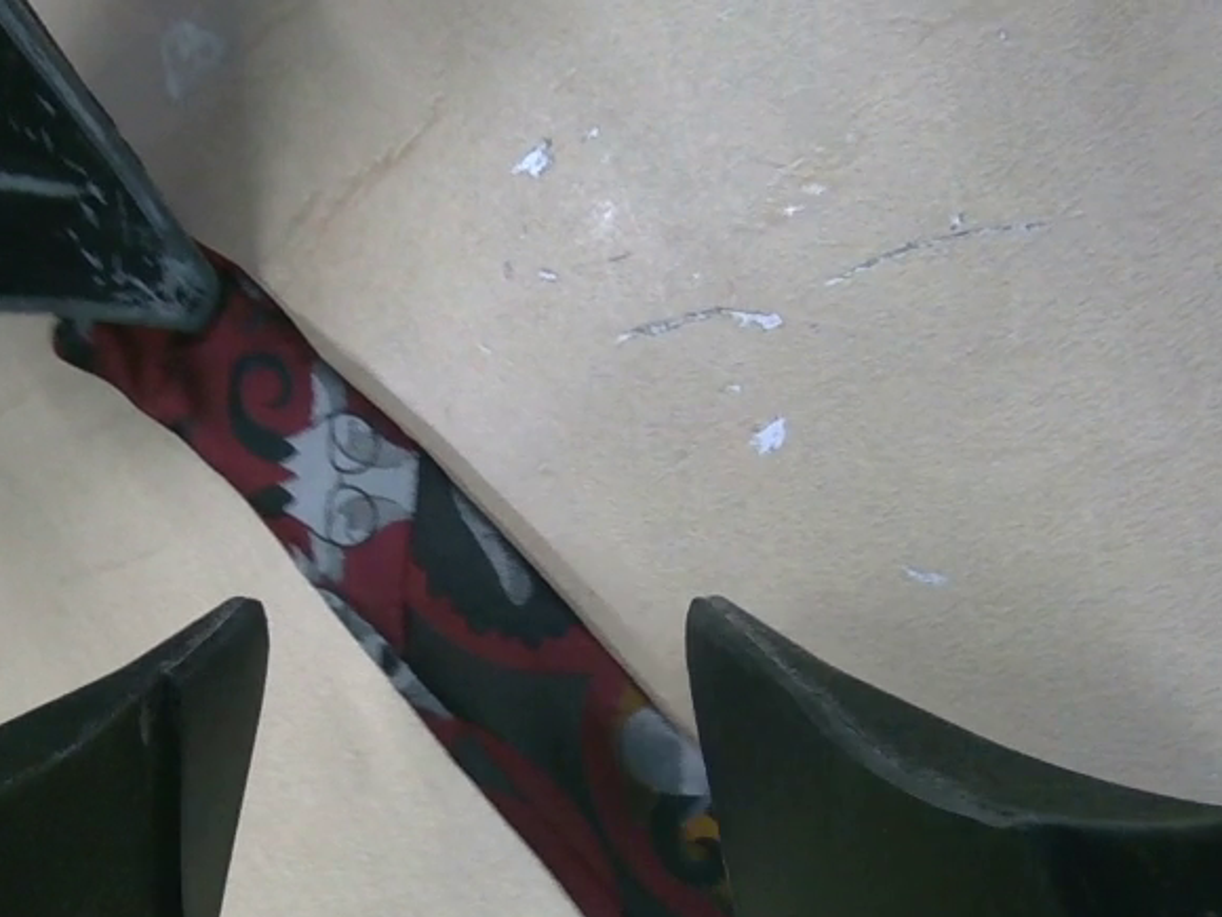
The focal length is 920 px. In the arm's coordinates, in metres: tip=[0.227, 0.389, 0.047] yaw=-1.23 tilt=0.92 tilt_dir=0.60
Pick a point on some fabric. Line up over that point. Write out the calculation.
Fabric: pixel (531, 707)
Going straight down, the gripper lands at: (533, 595)
Gap right in the image ~ -0.001 m
Gap up in the image ~ -0.023 m
Image right, in the arm's axes = (cos(yaw), sin(yaw)) = (cos(-1.23), sin(-1.23)) = (0.334, -0.942)
Image up, in the arm's axes = (-sin(yaw), cos(yaw)) = (0.942, 0.334)
Move = gap right * image right + gap up * image up = -0.001 * (0.334, -0.942) + (-0.023) * (0.942, 0.334) = (-0.022, -0.007) m
New position = tip + move = (0.227, 0.389) + (-0.022, -0.007) = (0.205, 0.382) m
Distance to move = sqrt((-0.022)**2 + (-0.007)**2) = 0.023 m
Lined up already (within 0.02 m)? 0.023 >= 0.02, so no
